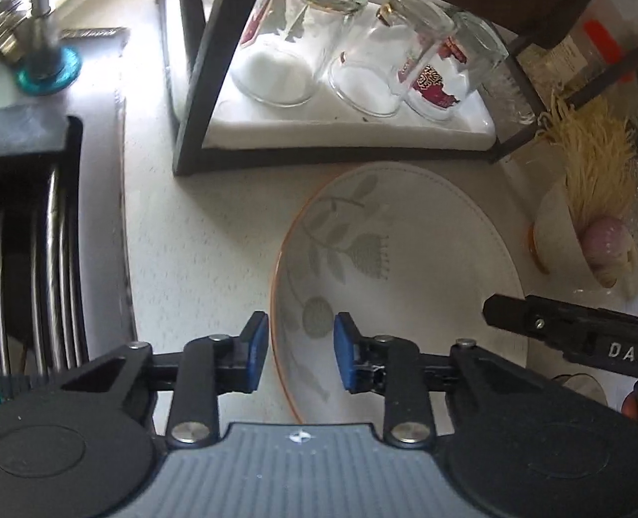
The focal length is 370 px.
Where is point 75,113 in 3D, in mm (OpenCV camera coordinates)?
(-140, -82, 170)

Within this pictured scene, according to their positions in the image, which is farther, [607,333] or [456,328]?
[456,328]

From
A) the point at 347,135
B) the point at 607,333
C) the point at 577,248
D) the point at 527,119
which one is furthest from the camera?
the point at 527,119

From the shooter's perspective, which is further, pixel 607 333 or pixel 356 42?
pixel 356 42

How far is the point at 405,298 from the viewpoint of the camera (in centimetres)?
22.9

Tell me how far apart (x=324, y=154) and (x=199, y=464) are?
0.203 m

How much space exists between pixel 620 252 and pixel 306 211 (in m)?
0.258

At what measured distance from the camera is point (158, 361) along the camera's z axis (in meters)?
0.090

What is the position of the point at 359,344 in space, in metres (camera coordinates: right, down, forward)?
(0.012, 0.026, 0.111)

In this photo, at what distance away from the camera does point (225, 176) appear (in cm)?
20.0

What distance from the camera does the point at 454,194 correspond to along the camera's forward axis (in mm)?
226

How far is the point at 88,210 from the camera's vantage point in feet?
0.533

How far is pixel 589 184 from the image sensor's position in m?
0.232

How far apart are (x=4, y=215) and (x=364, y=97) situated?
25.8 centimetres

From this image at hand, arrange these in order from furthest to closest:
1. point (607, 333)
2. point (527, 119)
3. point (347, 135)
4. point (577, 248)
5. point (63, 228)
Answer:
point (527, 119), point (577, 248), point (347, 135), point (63, 228), point (607, 333)

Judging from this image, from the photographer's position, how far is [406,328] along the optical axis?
0.222 metres

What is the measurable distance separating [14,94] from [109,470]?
226 mm

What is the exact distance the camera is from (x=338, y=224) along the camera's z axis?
20.5 cm

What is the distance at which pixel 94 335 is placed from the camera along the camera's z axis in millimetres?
150

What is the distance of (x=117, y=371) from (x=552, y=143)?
322 millimetres

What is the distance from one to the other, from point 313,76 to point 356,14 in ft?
0.196

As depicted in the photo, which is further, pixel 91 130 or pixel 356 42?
pixel 356 42

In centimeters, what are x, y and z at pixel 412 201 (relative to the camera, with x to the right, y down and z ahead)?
(5.9, -3.6, 22.6)
